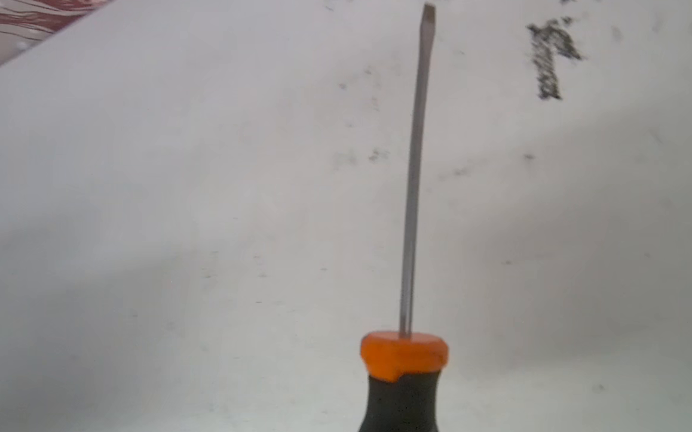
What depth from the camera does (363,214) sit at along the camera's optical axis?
23.2cm

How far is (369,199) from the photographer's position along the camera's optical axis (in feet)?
0.766

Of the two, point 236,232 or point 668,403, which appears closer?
point 668,403

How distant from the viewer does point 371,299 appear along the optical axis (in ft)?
0.702

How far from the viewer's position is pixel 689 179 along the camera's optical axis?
0.163 metres

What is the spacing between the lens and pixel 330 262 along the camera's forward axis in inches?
9.15

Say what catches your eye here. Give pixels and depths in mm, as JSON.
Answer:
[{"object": "screwdriver", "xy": [400, 418], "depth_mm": 79}]

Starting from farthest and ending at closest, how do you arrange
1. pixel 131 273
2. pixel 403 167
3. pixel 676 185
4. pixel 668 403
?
pixel 131 273 → pixel 403 167 → pixel 676 185 → pixel 668 403

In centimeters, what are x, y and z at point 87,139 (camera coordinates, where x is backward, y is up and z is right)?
(-37.9, 6.0, -21.9)

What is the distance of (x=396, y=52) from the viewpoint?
25.8 centimetres

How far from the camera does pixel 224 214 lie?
0.919ft

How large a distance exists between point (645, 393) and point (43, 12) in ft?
2.050

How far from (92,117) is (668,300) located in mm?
436

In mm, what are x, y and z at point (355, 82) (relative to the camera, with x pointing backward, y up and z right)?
(-265, 79, 8)

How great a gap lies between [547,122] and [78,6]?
50.9 centimetres

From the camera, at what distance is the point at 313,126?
269 millimetres

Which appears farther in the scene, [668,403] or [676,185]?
[676,185]

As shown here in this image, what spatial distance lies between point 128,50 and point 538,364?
1.332 feet
